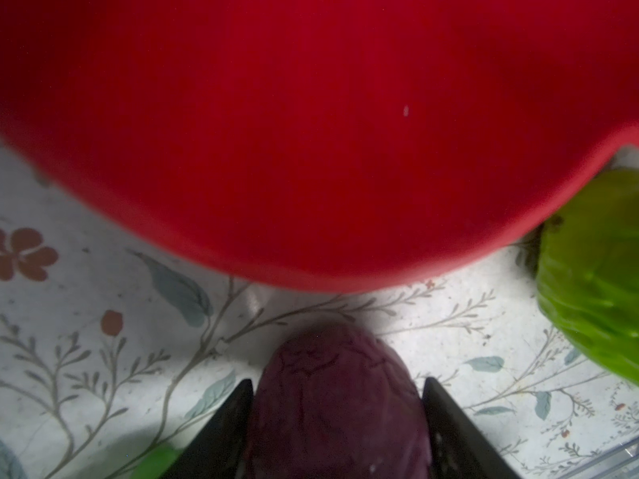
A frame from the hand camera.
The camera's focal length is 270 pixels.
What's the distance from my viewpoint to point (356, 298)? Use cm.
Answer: 10.5 centimetres
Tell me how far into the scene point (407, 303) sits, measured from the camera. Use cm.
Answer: 11.1 centimetres
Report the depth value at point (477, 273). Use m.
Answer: 0.111 metres
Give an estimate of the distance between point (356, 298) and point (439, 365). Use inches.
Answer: 2.4 inches
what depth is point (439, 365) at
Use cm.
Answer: 12.8 centimetres
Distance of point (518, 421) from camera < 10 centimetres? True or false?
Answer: false
